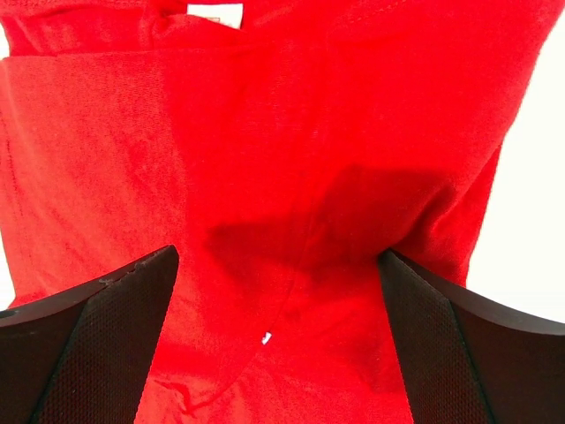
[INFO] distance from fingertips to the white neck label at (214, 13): 4.0 in.
